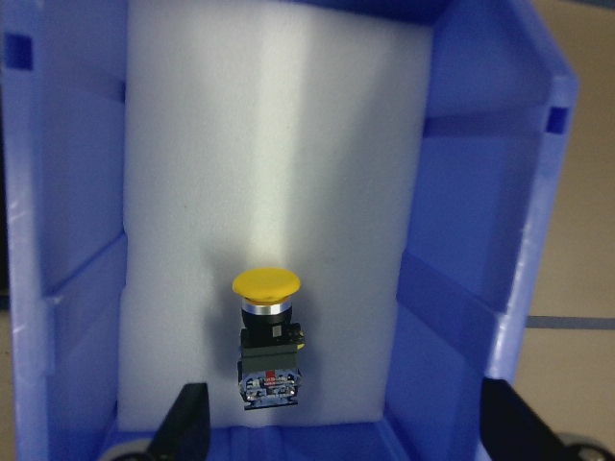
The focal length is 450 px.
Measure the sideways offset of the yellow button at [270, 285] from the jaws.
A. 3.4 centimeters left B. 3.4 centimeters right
A
